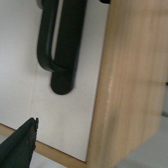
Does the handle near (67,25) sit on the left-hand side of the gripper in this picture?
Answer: Yep
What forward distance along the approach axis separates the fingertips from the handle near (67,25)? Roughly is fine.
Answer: Roughly 4 inches
